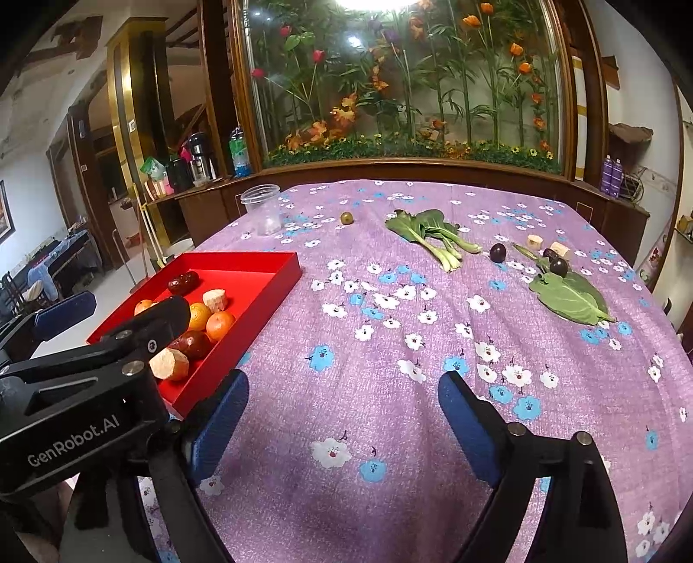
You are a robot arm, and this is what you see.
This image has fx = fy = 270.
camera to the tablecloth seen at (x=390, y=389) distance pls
about 0.196 metres
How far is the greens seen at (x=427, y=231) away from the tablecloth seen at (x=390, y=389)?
about 0.290 metres
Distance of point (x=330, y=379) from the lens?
about 0.209 metres
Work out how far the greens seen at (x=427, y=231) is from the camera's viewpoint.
about 0.401 metres
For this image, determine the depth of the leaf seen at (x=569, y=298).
about 0.234 metres
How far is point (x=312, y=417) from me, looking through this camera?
about 0.182 metres
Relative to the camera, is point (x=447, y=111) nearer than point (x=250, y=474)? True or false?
false
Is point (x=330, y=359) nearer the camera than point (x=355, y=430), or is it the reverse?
point (x=355, y=430)
